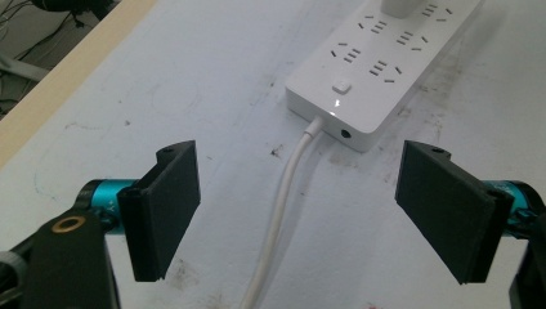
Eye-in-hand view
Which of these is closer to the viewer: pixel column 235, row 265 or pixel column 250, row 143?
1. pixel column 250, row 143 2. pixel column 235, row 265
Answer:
2
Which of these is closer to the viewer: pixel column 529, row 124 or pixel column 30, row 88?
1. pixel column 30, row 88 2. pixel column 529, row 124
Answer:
2
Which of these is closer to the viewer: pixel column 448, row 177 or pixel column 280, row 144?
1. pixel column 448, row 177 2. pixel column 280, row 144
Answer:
1
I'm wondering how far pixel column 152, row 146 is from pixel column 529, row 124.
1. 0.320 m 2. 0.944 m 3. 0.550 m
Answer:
1
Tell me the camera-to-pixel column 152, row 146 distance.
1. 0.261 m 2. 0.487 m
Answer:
1
